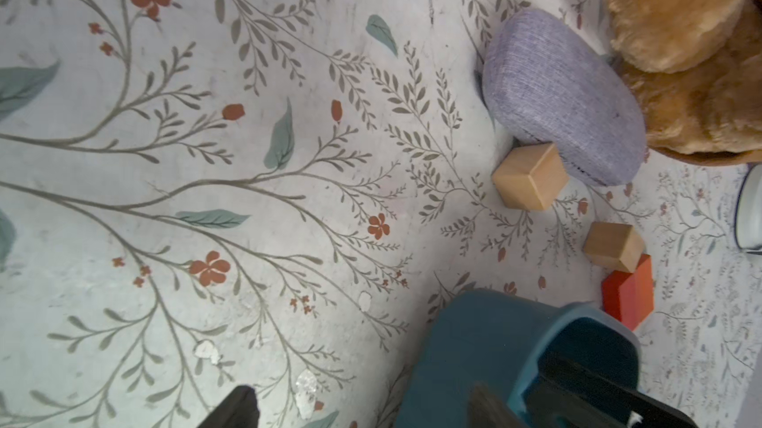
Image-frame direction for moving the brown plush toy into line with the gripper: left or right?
left

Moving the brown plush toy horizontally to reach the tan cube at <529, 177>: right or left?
left

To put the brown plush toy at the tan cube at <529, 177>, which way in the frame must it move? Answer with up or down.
down

